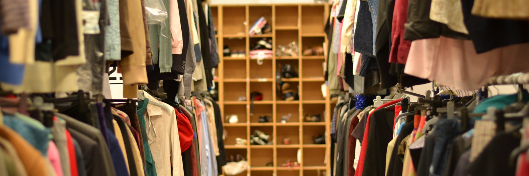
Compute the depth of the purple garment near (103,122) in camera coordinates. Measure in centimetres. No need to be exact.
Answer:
About 374cm.
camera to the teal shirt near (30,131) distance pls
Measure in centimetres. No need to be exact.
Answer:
Estimated at 308cm.
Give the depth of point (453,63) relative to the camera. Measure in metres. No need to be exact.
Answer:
Depth: 3.58m.
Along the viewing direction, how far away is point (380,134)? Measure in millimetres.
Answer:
The depth is 5089mm.
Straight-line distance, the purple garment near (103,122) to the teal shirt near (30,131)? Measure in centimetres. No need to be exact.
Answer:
Straight line: 69cm.
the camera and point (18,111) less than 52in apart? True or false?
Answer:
False
